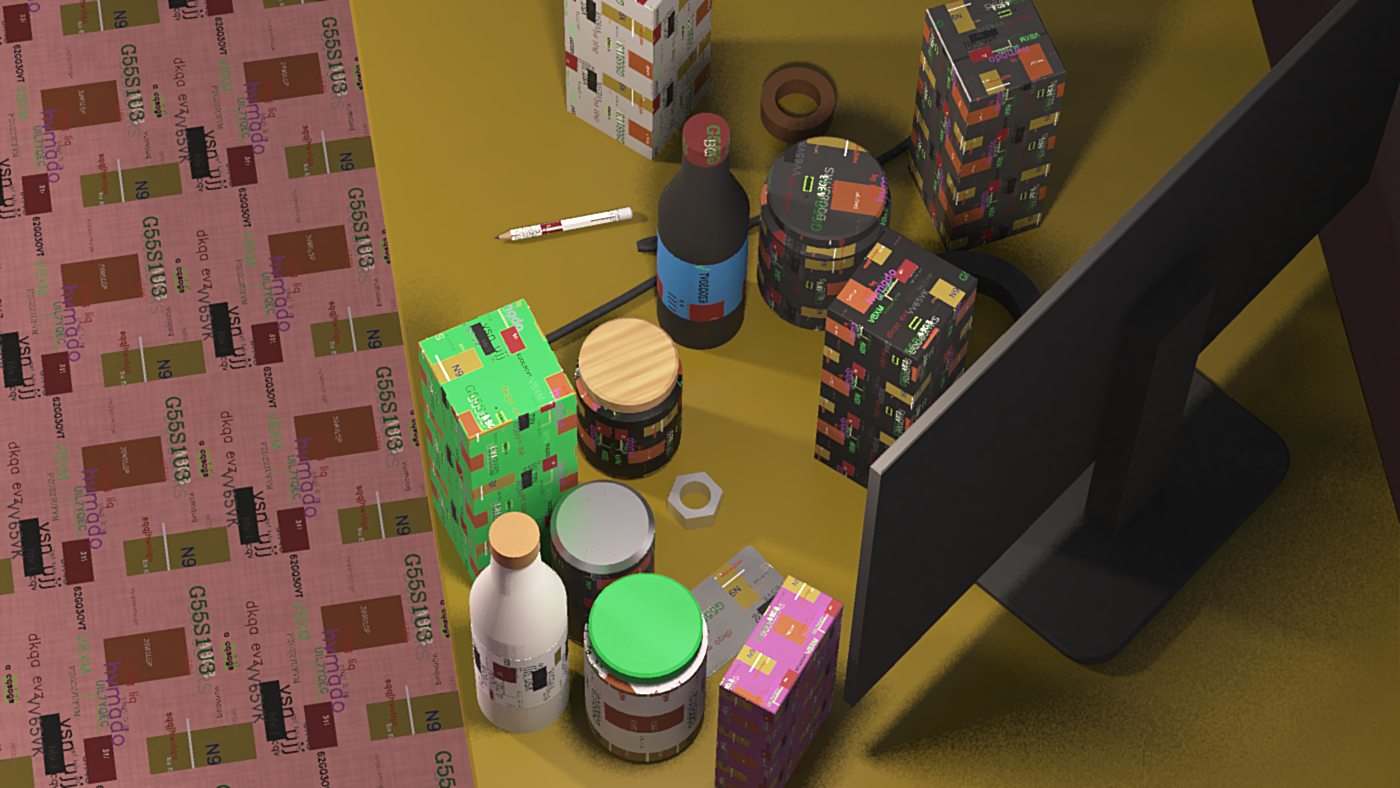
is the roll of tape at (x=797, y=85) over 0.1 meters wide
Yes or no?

no

